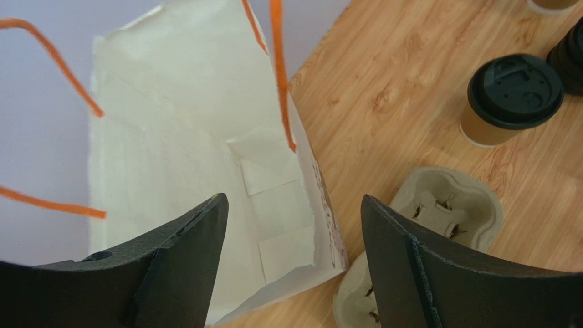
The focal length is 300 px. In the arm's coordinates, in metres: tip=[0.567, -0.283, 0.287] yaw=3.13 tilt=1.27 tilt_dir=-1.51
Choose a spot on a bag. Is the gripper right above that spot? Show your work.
Bag: at (191, 140)
Where the gripper would land: (342, 253)
Gap right in the image ~ -0.149 m
Gap up in the image ~ 0.112 m
Image right, in the arm's axes = (cos(yaw), sin(yaw)) = (cos(3.13), sin(3.13)) = (-1.000, 0.012)
Image up, in the arm's axes = (-sin(yaw), cos(yaw)) = (-0.012, -1.000)
Move = gap right * image right + gap up * image up = -0.149 * (-1.000, 0.012) + 0.112 * (-0.012, -1.000) = (0.148, -0.114) m
Goal = tip + move = (0.567, -0.283) + (0.148, -0.114) = (0.715, -0.397) m
Length of the move = sqrt(0.148**2 + (-0.114)**2) = 0.187 m
Lined up (within 0.02 m)? 0.187 >= 0.02, so no
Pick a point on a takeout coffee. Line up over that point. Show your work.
Takeout coffee: at (515, 88)
Where the gripper would land: (342, 253)
Gap right in the image ~ 0.199 m
Gap up in the image ~ 0.158 m
Image right, in the arm's axes = (cos(yaw), sin(yaw)) = (cos(3.13), sin(3.13)) = (-1.000, 0.012)
Image up, in the arm's axes = (-sin(yaw), cos(yaw)) = (-0.012, -1.000)
Move = gap right * image right + gap up * image up = 0.199 * (-1.000, 0.012) + 0.158 * (-0.012, -1.000) = (-0.201, -0.156) m
Goal = tip + move = (0.567, -0.283) + (-0.201, -0.156) = (0.366, -0.439) m
Length of the move = sqrt((-0.201)**2 + (-0.156)**2) = 0.254 m
Lined up to begin with (within 0.02 m)? 0.254 >= 0.02, so no
